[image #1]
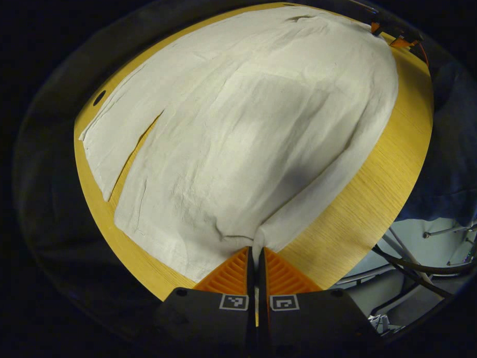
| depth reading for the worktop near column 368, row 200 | 114 mm |
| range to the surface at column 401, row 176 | 106 mm |
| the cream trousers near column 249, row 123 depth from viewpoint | 150 mm |
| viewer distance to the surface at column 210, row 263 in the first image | 138 mm |
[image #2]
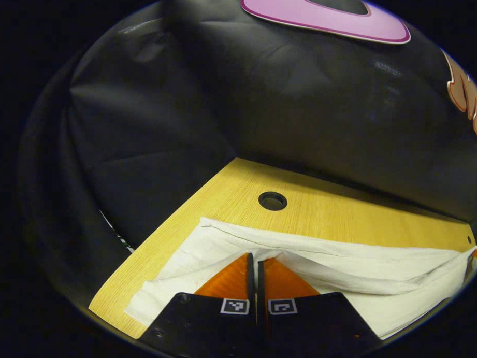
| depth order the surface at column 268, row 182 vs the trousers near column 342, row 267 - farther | The surface at column 268, row 182 |
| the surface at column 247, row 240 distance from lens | 203 mm |
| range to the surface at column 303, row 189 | 331 mm |
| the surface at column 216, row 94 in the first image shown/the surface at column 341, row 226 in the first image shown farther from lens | The surface at column 216, row 94 in the first image shown |
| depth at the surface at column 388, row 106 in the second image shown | 154 mm |
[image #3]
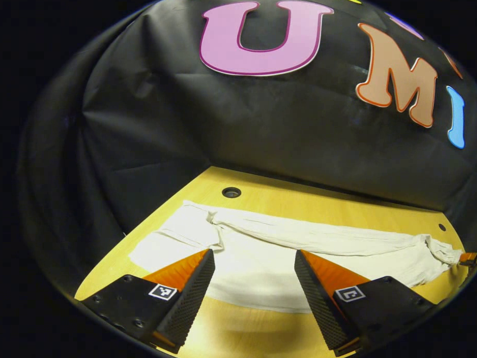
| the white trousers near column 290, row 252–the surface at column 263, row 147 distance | 296 mm |
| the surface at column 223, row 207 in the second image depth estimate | 276 mm |
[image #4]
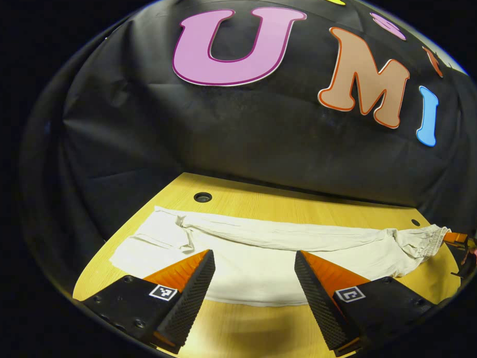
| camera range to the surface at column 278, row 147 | 418 mm |
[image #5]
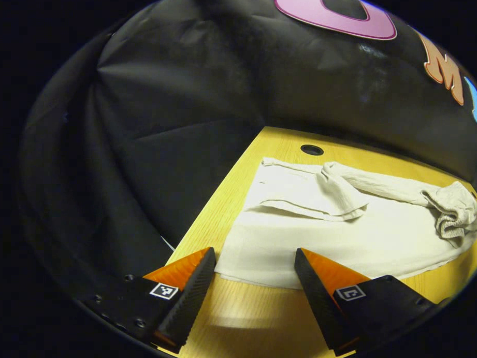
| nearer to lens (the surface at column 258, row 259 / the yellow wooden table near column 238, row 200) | The surface at column 258, row 259 |
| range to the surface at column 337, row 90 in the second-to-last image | 285 mm |
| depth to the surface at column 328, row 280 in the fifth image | 77 mm |
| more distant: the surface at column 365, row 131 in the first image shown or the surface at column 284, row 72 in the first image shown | The surface at column 284, row 72 in the first image shown |
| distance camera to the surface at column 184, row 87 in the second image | 281 mm |
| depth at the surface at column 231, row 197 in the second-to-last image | 496 mm |
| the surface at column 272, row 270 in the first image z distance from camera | 97 mm |
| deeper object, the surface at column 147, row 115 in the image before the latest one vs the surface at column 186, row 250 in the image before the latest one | The surface at column 147, row 115 in the image before the latest one |
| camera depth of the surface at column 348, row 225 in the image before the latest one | 392 mm |
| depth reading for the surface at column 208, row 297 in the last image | 117 mm |
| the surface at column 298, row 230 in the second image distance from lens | 237 mm |
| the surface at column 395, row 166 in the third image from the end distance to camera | 307 mm |
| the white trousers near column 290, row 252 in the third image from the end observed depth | 277 mm |
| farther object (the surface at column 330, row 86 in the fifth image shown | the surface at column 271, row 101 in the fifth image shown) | The surface at column 271, row 101 in the fifth image shown |
